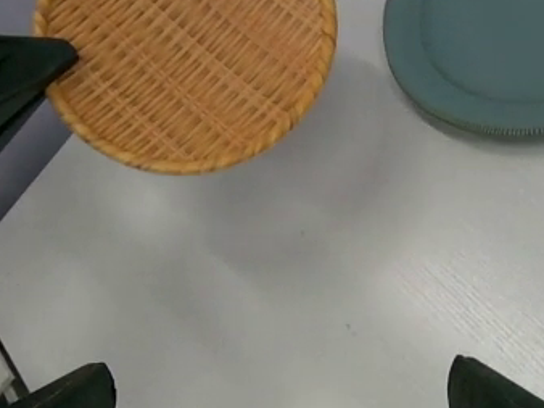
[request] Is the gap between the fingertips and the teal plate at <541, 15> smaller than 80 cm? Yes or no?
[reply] yes
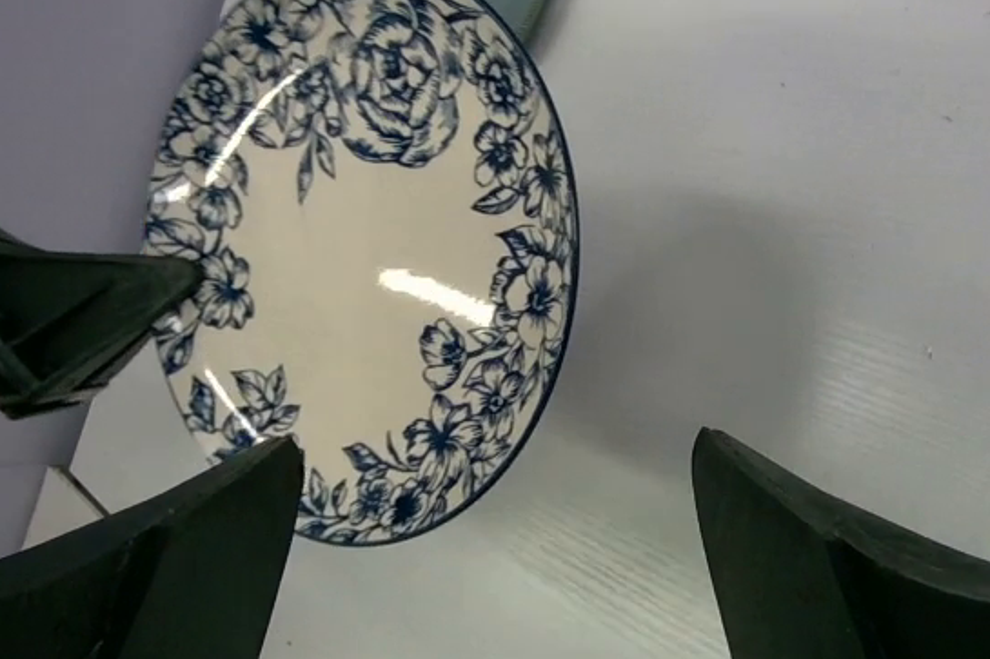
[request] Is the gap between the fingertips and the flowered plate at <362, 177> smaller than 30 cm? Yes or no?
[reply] yes
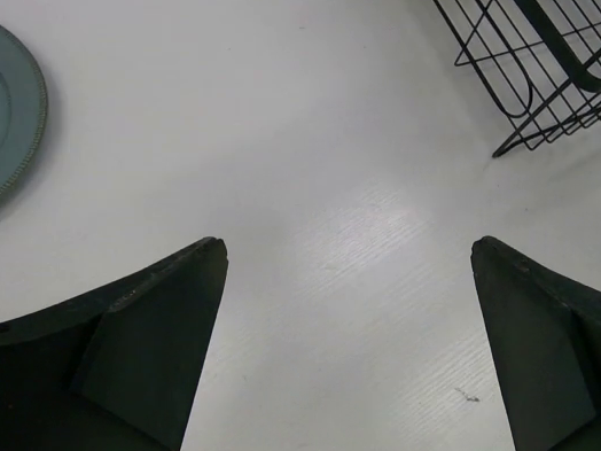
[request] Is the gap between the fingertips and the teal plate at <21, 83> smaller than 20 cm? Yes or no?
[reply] no
